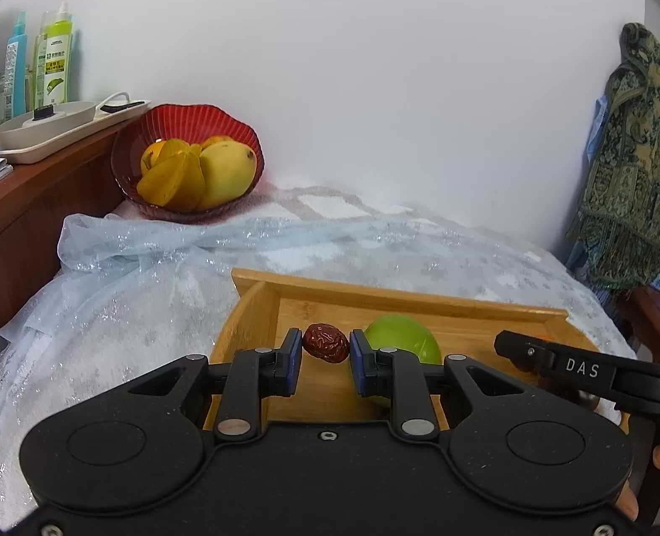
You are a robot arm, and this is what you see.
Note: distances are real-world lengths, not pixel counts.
A straight line from the spot at (282,333) to the spot at (133,252) would be 17 centimetres long.
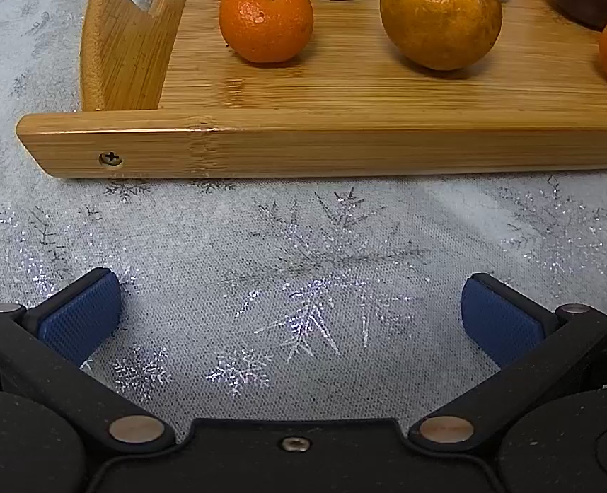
A straight line from the spot at (88,133) to the spot at (446,102) would be 14 centimetres long.
